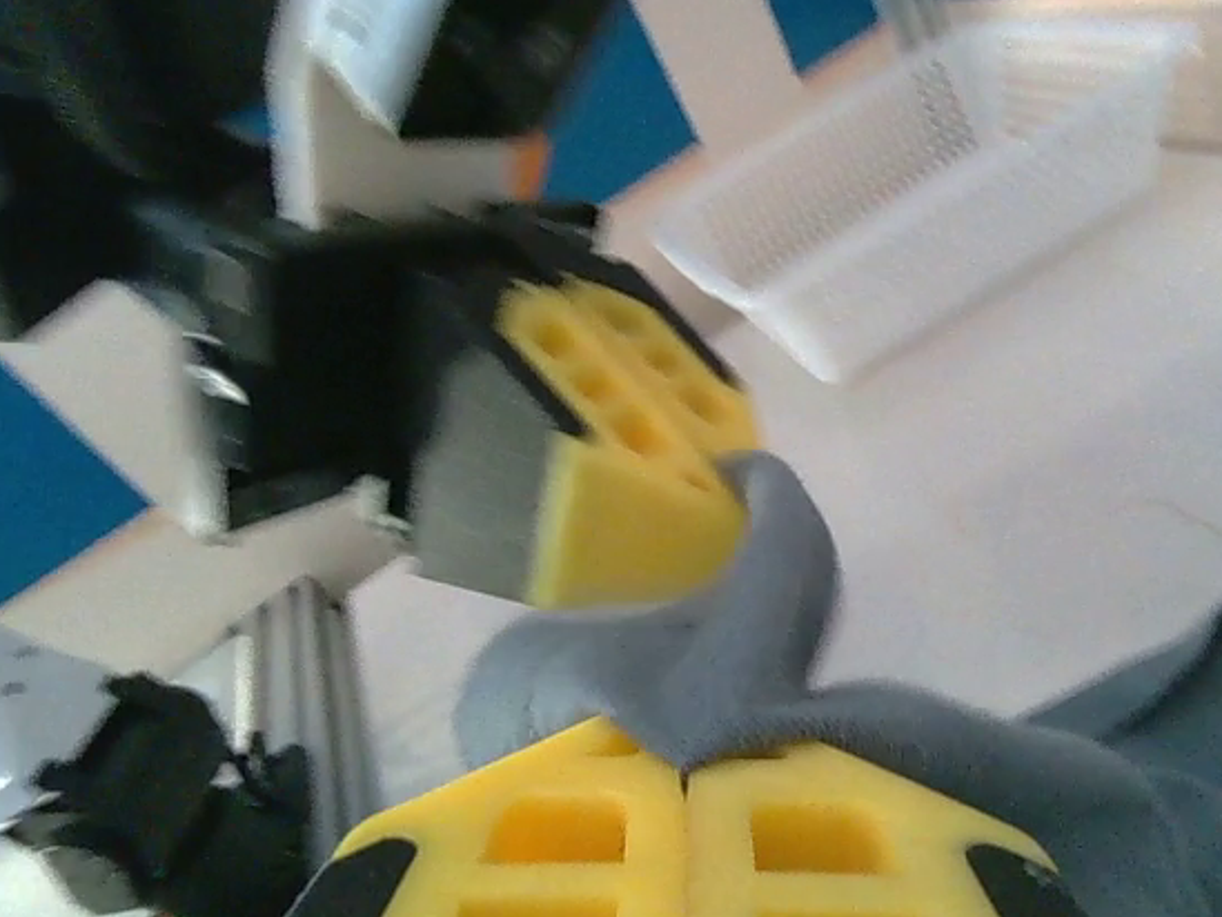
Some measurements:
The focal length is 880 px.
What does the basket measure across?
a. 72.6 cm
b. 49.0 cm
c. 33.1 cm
c
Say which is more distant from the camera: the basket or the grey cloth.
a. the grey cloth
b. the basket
b
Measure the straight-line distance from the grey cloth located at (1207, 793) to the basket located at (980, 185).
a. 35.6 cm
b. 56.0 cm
a
